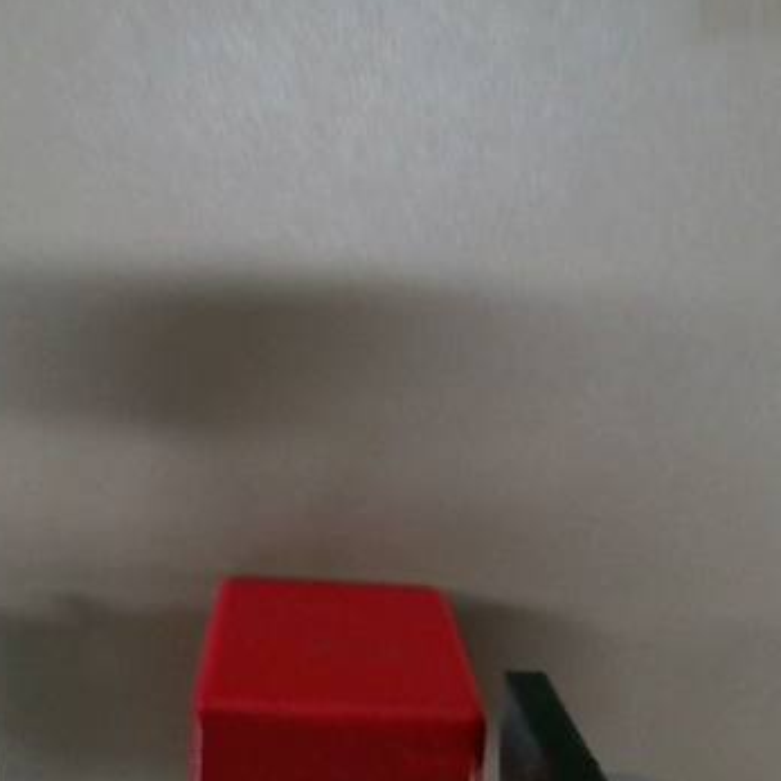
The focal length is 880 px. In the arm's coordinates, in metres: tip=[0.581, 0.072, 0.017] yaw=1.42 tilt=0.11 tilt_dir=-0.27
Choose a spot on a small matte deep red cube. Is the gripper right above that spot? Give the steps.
Small matte deep red cube: pixel (338, 737)
Where the gripper would land: (247, 690)
Offset right in the image: about 0.017 m
Offset up in the image: about 0.003 m
Image right, in the arm's axes = (cos(yaw), sin(yaw)) = (cos(1.42), sin(1.42)) = (0.150, 0.989)
Image up, in the arm's axes = (-sin(yaw), cos(yaw)) = (-0.989, 0.150)
Move = offset right * image right + offset up * image up = 0.017 * (0.150, 0.989) + 0.003 * (-0.989, 0.150) = (0.000, 0.017) m
New position = tip + move = (0.581, 0.072) + (0.000, 0.017) = (0.581, 0.089) m
Length of the move = sqrt(0.000^2 + 0.017^2) = 0.017 m
Lined up (within 0.02 m)? 0.017 < 0.02, so yes
